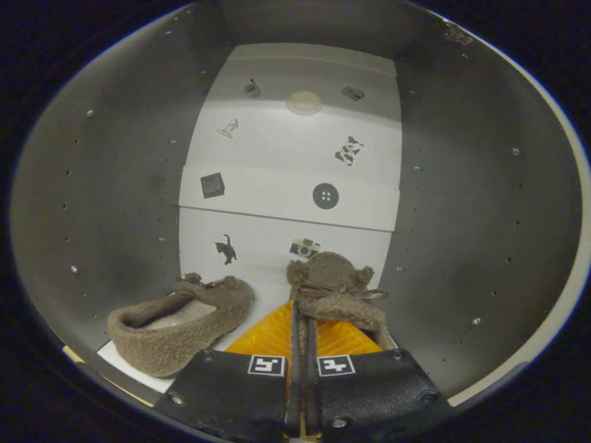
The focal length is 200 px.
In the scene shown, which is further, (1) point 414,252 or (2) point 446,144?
(1) point 414,252

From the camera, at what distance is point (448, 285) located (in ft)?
0.470

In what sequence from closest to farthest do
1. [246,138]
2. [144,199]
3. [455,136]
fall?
[455,136]
[144,199]
[246,138]

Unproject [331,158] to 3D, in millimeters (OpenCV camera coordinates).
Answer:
(54, -109, 281)

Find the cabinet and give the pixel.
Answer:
[479, 203]

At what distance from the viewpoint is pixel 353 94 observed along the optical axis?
0.265m

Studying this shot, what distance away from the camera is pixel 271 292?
305mm

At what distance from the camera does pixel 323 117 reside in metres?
0.273

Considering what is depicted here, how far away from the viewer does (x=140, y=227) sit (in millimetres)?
193

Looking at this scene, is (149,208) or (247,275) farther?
(247,275)

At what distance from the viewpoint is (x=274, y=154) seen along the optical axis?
280 millimetres

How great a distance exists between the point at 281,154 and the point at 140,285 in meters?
0.297

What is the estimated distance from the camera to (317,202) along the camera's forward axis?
28.7 cm

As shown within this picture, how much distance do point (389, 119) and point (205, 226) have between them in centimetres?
36.9

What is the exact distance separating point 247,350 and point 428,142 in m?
0.304

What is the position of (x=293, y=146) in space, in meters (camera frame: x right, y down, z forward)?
(-0.003, -0.129, 0.279)

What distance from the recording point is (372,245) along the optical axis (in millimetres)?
294

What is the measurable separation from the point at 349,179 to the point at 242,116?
208mm
